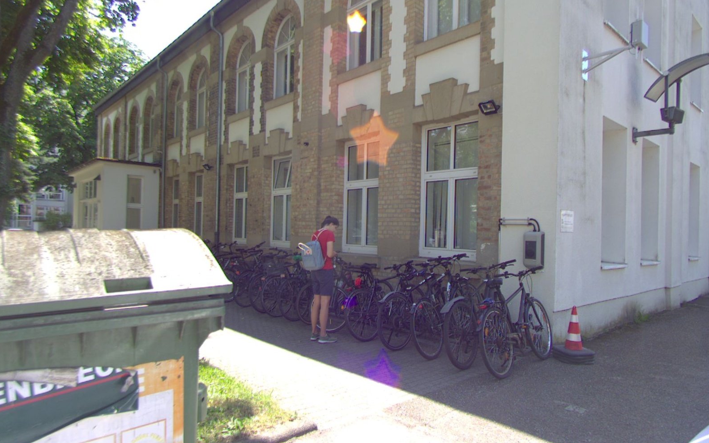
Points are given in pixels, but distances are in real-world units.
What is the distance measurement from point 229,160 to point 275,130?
2.65 m

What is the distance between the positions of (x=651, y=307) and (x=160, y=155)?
16155 millimetres

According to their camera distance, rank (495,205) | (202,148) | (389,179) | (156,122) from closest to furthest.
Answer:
(495,205) < (389,179) < (202,148) < (156,122)

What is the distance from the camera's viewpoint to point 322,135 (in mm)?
9680

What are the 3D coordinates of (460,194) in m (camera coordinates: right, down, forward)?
(1.88, -0.46, 7.93)

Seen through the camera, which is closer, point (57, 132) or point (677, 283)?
point (677, 283)

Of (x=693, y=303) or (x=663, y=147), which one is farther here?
(x=693, y=303)

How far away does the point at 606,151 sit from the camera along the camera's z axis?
314 inches

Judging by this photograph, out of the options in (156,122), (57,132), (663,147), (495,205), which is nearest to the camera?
(495,205)

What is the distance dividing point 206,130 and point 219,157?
1.41 metres

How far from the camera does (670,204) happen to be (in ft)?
30.9

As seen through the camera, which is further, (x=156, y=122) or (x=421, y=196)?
(x=156, y=122)

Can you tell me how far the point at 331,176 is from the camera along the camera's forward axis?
9.39m

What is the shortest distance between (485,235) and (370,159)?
142 inches

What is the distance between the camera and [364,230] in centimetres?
903

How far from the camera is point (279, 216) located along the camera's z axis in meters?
11.9

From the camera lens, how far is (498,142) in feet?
21.7

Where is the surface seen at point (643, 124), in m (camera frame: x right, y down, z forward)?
(5.24, -1.70, 8.22)

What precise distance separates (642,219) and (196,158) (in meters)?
12.3

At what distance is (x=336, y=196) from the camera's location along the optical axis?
9.38 meters

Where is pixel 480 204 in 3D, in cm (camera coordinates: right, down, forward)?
(191, -25, 679)

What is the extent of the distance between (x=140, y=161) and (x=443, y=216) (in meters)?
15.4

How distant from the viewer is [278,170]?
11662 millimetres
